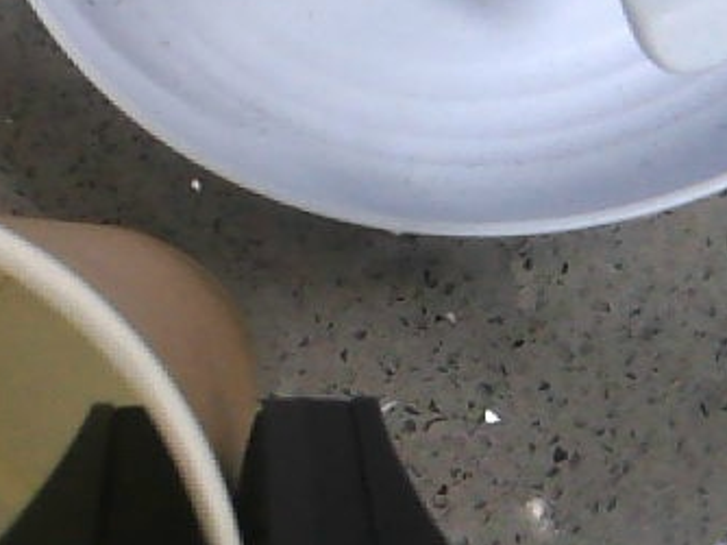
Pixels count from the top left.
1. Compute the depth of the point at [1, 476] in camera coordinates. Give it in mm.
The camera is 181 mm from the point at [1, 476].
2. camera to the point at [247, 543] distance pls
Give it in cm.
The camera is 9.2 cm from the point at [247, 543].
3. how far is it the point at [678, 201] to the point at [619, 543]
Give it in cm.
My estimate is 7.7 cm.
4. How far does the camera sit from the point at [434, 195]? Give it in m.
Close to 0.222 m.
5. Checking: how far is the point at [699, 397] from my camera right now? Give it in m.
0.241 m or so.
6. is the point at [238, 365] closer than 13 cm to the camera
no
